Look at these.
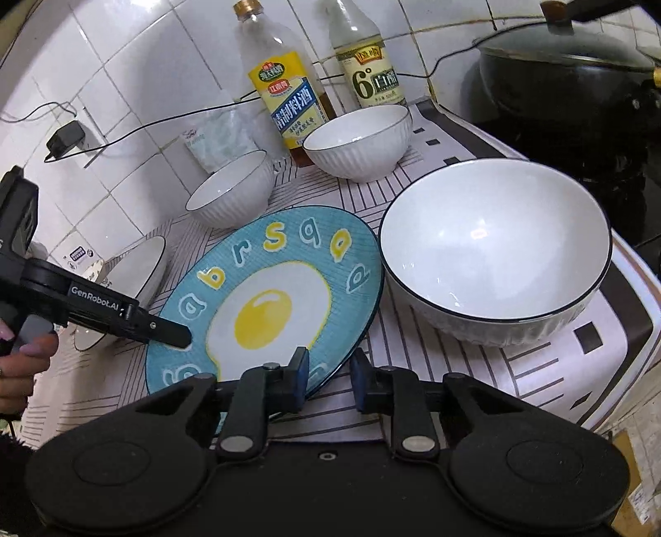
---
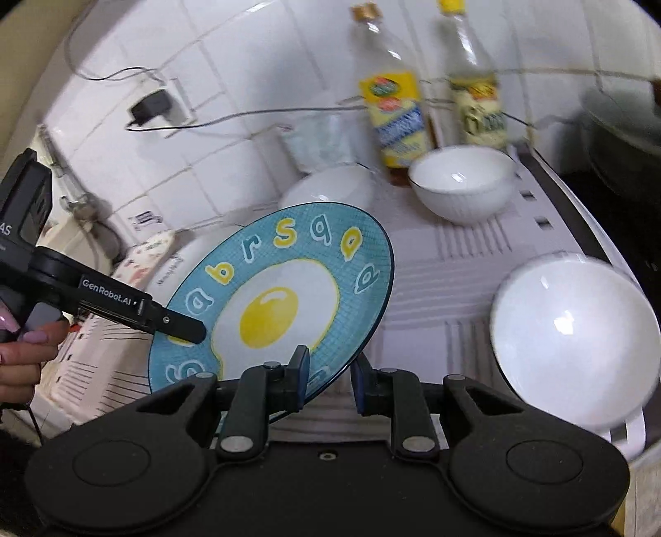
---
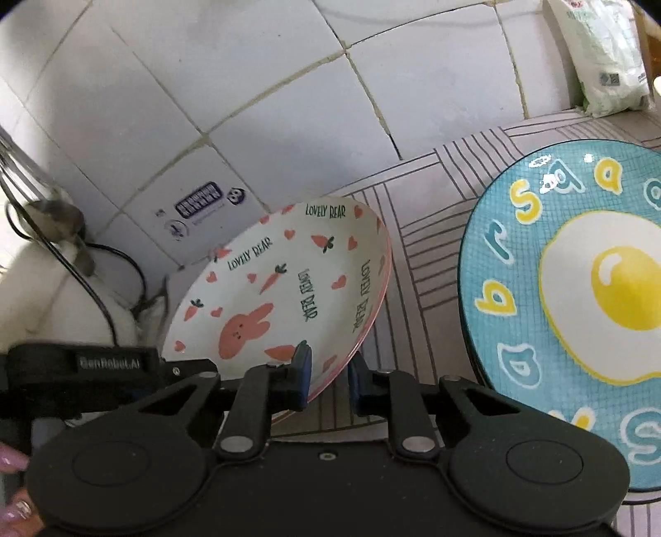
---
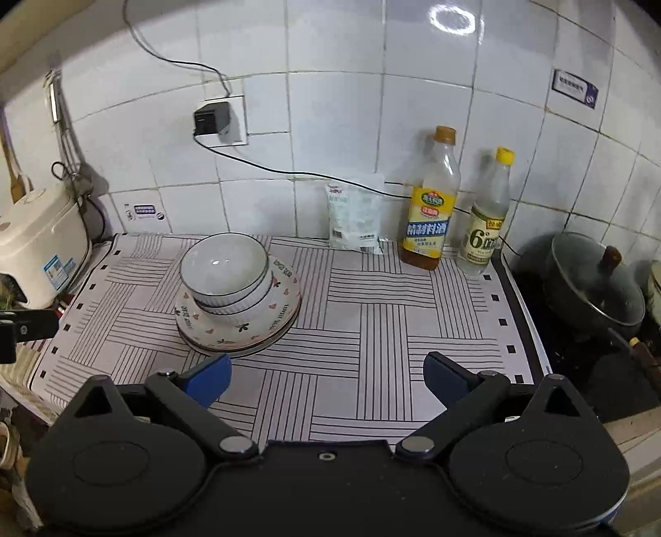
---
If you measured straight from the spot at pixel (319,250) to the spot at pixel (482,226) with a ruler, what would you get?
28.7 centimetres
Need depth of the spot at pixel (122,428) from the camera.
5.3 centimetres
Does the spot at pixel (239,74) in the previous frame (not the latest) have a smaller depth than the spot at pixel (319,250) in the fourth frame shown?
Yep
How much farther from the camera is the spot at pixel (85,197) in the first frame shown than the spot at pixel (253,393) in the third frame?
35.0 centimetres
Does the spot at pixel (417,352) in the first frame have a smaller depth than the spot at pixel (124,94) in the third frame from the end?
Yep
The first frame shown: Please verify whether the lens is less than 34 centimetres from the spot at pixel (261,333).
Yep
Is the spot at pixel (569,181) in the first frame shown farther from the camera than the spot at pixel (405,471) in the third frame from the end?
Yep
